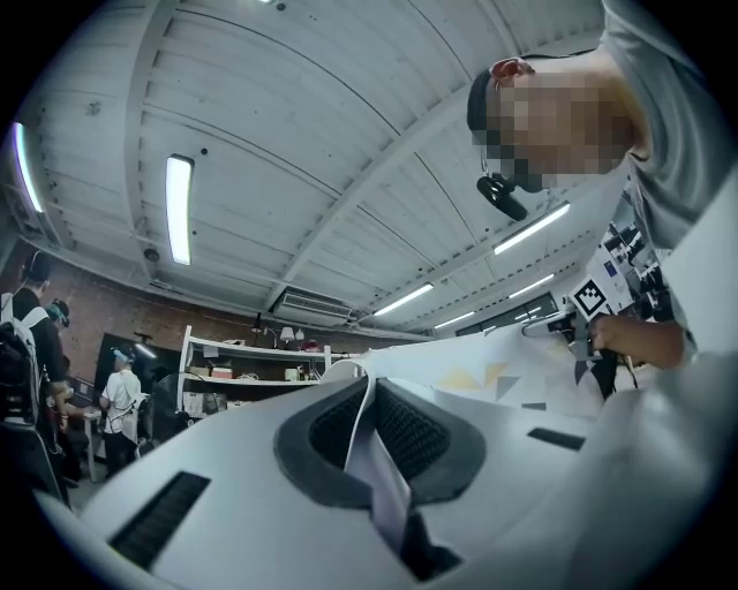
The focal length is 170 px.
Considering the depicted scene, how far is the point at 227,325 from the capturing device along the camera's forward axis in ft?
7.453

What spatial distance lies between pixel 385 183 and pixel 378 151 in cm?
32.1

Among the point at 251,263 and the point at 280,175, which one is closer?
the point at 280,175

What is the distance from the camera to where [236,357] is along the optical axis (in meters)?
2.154

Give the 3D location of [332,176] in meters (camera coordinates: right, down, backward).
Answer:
(-0.356, -1.014, -1.332)

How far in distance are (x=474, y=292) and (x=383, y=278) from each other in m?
2.559

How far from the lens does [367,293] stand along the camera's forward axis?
3.256 m

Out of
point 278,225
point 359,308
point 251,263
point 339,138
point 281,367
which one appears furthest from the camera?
point 359,308

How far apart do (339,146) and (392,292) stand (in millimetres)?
2581

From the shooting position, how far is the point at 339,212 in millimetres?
1452

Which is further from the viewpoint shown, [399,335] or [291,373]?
[399,335]

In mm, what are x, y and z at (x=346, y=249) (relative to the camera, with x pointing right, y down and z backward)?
(-345, -557, -2168)

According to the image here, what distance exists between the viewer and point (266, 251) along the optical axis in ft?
6.325

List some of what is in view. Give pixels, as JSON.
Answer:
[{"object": "stretched cloth", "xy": [484, 382]}]

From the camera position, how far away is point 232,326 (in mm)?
2318

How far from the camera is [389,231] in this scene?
200.7 centimetres

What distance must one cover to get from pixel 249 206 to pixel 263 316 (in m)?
1.957

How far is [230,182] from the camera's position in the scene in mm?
1115
